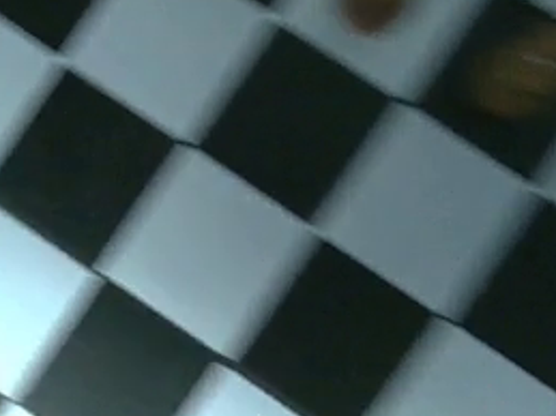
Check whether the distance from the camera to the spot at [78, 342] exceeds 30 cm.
nope
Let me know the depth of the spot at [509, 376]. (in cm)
18 cm
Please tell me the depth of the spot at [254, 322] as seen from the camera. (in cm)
17 cm
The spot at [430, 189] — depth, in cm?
18 cm
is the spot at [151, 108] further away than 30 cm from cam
nope
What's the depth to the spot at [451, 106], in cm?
18 cm
